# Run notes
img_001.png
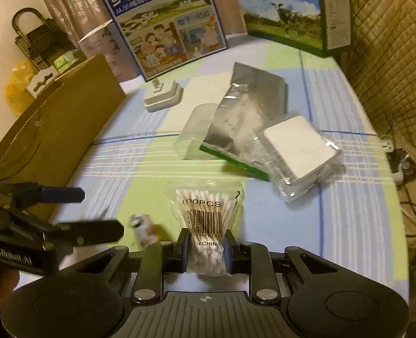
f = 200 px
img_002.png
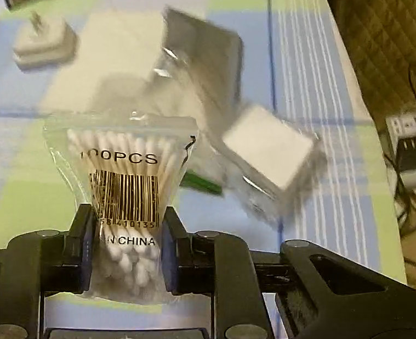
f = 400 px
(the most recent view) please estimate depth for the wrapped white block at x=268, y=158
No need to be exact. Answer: 286 millimetres
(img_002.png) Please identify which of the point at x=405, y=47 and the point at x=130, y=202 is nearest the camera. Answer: the point at x=130, y=202
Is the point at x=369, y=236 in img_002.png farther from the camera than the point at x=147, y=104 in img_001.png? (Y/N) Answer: N
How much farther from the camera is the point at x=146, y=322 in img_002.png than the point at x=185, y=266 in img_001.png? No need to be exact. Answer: 158 millimetres
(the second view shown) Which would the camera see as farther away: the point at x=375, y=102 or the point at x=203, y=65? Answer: the point at x=375, y=102
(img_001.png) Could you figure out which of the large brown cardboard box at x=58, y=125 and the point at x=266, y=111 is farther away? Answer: the large brown cardboard box at x=58, y=125
